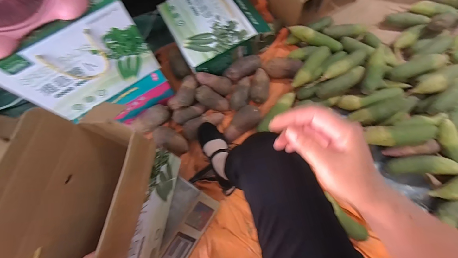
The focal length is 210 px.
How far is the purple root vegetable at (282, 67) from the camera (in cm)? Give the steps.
Edge pixels: (261, 66), (302, 65)
Actual size ~ 16.1 cm
Size in the image = sqrt((302 - 261)**2 + (66 - 65)**2) = 41 px
Depth = focal length * actual size / size in the image = 210 * 16.1 / 41 = 82.5 cm
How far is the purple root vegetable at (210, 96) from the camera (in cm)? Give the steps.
Edge pixels: (196, 88), (228, 110)
Actual size ~ 14.6 cm
Size in the image = sqrt((228 - 196)**2 + (110 - 88)**2) = 39 px
Depth = focal length * actual size / size in the image = 210 * 14.6 / 39 = 78.6 cm
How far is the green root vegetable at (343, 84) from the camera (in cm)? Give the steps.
Edge pixels: (316, 95), (364, 71)
Actual size ~ 19.8 cm
Size in the image = sqrt((364 - 316)**2 + (95 - 71)**2) = 54 px
Depth = focal length * actual size / size in the image = 210 * 19.8 / 54 = 77.0 cm
